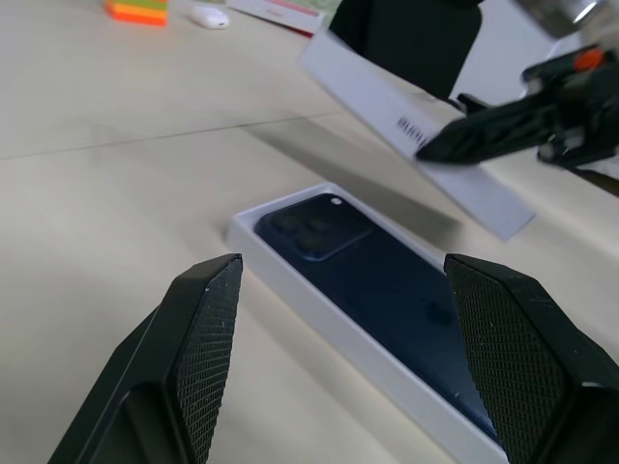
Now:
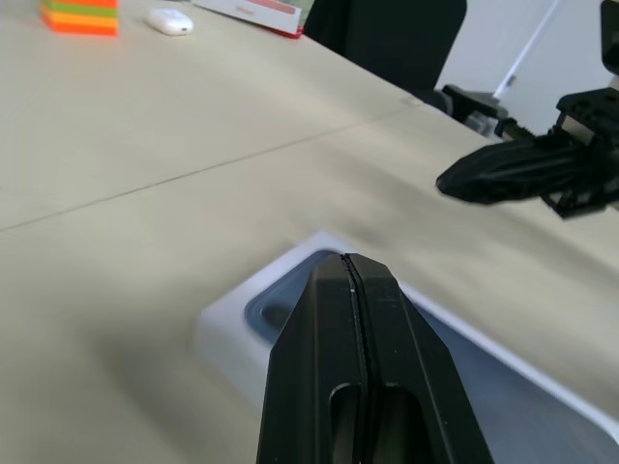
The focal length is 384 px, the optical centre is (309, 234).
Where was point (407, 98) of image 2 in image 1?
[421, 93]
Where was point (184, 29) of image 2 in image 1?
[221, 24]
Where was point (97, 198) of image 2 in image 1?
[154, 139]
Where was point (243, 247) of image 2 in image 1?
[265, 183]
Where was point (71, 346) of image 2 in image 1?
[140, 225]
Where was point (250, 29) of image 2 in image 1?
[277, 28]
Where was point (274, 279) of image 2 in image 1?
[289, 202]
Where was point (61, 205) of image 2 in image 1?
[128, 140]
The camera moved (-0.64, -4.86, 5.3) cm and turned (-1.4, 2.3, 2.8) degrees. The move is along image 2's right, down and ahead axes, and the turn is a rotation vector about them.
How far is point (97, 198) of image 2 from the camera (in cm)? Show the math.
Match in image 1: (154, 139)
Lens distortion: small
Without the rotation = (154, 139) rotated by (1.4, -2.3, -2.8) degrees = (130, 135)
Disparity in y = 135 − 198 = -63 px
Pixels from centre = 135 − 234 = -99 px
Depth = (focal length × move down − pixels from centre × move ahead) ÷ disparity = (384 × (-4.86) − (-99) × 5.3) ÷ (-63) = (-1866.24 − (-524.7)) ÷ (-63) = -1341.54 ÷ (-63) = 21.3 cm
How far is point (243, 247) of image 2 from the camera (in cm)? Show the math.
Match in image 1: (265, 183)
Lens distortion: small
Without the rotation = (265, 183) rotated by (1.4, -2.3, -2.8) degrees = (246, 176)
Disparity in y = 176 − 247 = -71 px
Pixels from centre = 176 − 234 = -58 px
Depth = (focal length × move down − pixels from centre × move ahead) ÷ disparity = (384 × (-4.86) − (-58) × 5.3) ÷ (-71) = (-1866.24 − (-307.4)) ÷ (-71) = -1558.84 ÷ (-71) = 22.0 cm
